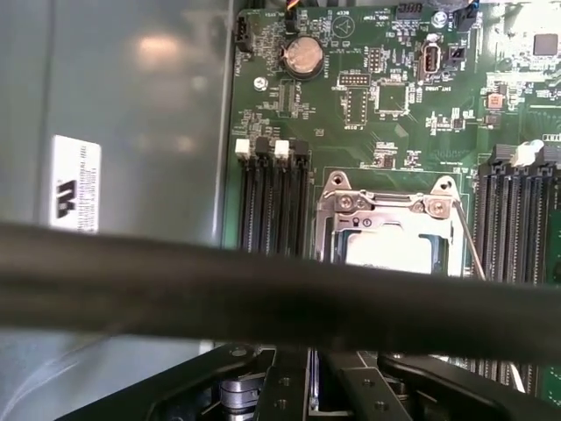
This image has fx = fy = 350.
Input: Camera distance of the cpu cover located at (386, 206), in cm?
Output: About 18 centimeters
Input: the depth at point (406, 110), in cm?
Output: About 18 centimeters
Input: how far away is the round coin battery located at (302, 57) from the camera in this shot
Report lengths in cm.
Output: About 19 centimeters
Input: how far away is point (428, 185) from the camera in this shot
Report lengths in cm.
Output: About 18 centimeters
